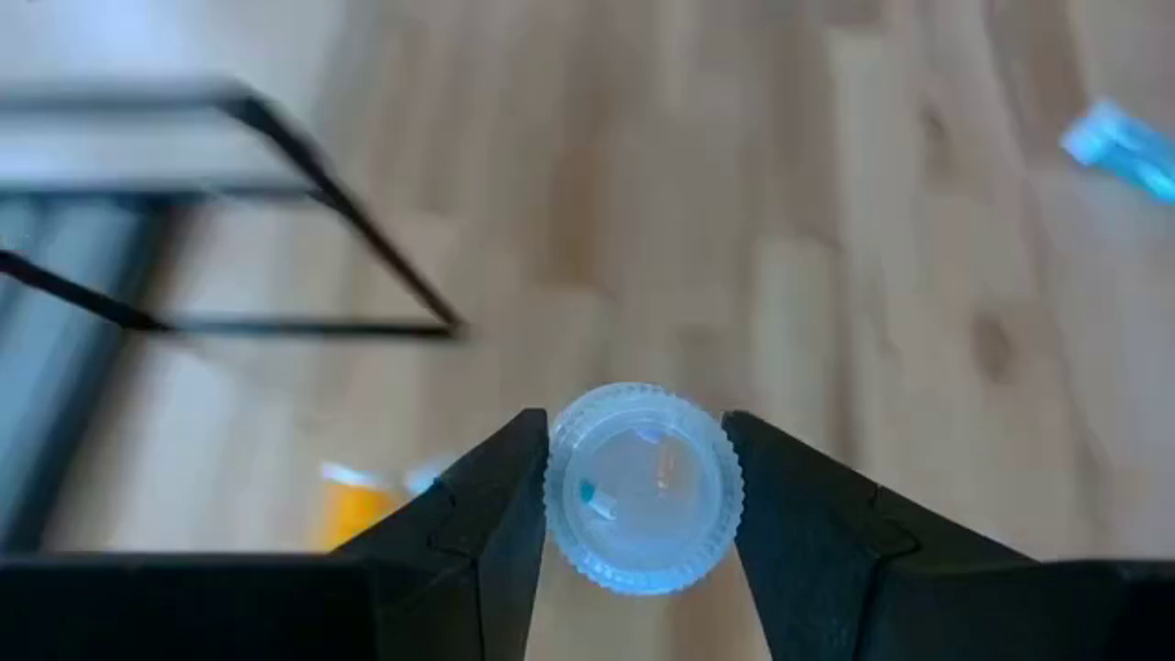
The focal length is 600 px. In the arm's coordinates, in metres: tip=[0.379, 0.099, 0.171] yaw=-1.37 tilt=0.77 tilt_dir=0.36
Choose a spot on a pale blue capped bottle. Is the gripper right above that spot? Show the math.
Pale blue capped bottle: pixel (643, 487)
Going straight down, the gripper lands at: (646, 438)
Offset right in the picture ≈ 0.000 m
Offset up in the picture ≈ -0.011 m
Picture right, in the arm's axes = (cos(yaw), sin(yaw)) = (cos(-1.37), sin(-1.37)) = (0.199, -0.980)
Picture up, in the arm's axes = (-sin(yaw), cos(yaw)) = (0.980, 0.199)
Move = offset right · picture right + offset up · picture up = 0.000 · (0.199, -0.980) + (-0.011) · (0.980, 0.199) = (-0.011, -0.002) m
Target = tip + move = (0.379, 0.099) + (-0.011, -0.002) = (0.368, 0.097) m
Length of the move = √((-0.011)² + (-0.002)²) = 0.011 m
Lined up (within 0.02 m)? 0.011 < 0.02, so yes
